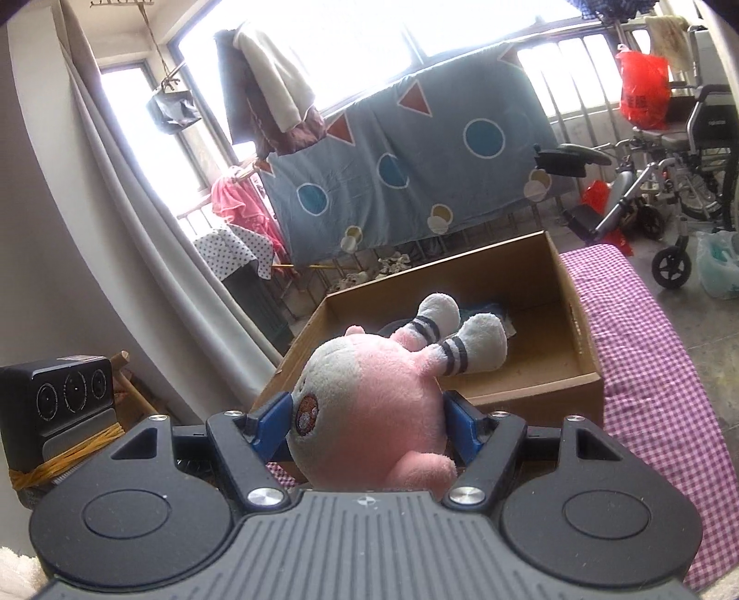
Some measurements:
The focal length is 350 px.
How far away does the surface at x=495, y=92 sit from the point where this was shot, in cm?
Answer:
127.6 centimetres
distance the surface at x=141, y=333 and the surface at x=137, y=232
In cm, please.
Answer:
36.2 centimetres
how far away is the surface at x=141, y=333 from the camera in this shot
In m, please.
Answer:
1.052 metres
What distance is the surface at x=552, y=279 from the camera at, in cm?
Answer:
42.1 centimetres
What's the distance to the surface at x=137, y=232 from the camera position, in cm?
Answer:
100.7 centimetres
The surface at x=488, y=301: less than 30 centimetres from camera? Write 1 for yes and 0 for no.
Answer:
0
